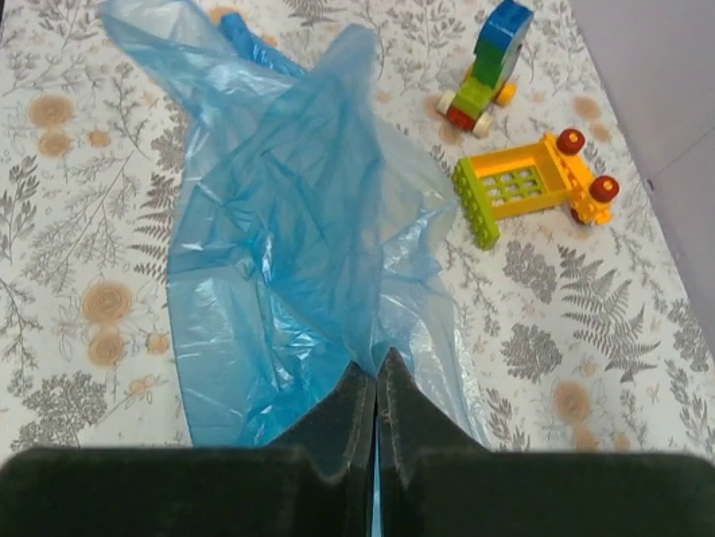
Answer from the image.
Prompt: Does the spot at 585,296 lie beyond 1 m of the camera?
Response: No.

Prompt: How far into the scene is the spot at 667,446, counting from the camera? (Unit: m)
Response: 0.481 m.

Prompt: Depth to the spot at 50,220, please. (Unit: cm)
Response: 48.3 cm.

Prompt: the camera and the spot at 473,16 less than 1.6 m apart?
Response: Yes.

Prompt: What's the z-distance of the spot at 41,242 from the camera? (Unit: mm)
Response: 472 mm.

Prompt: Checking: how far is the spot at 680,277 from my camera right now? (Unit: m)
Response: 0.573 m.

